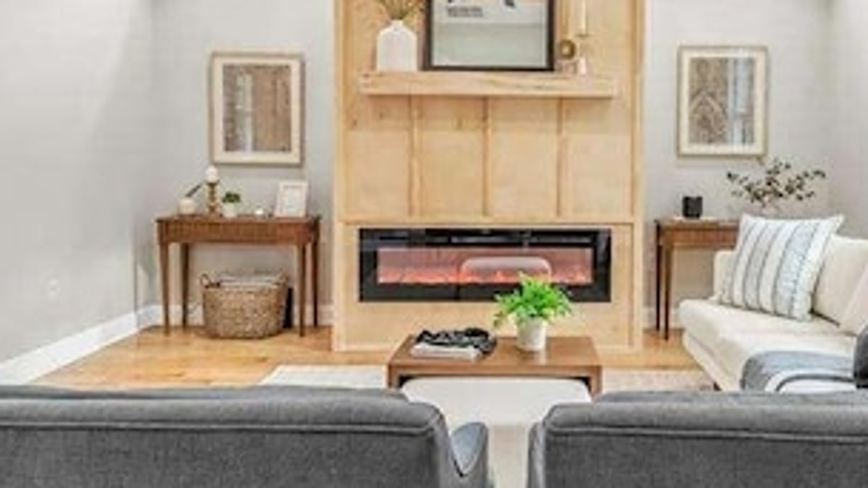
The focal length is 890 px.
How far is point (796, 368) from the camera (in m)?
3.061
